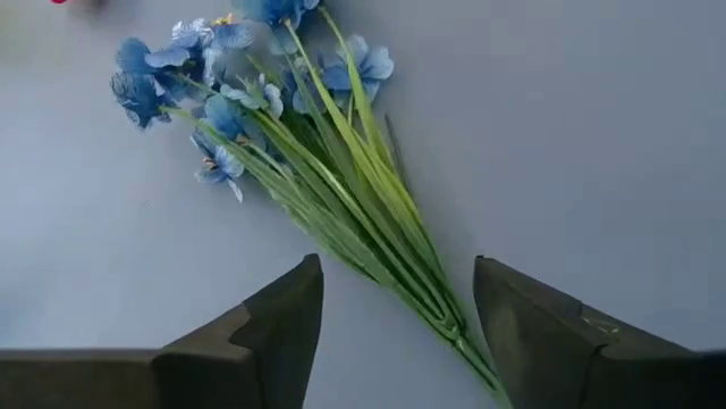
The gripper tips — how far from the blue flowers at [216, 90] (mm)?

approx. 116 mm

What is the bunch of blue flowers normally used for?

It is normally used as a decoration.

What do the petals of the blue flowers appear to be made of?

The petals appear to be made of fabric.

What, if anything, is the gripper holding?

Nothing; its jaws are open.

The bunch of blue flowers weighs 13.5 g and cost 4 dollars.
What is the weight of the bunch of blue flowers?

13.5 g

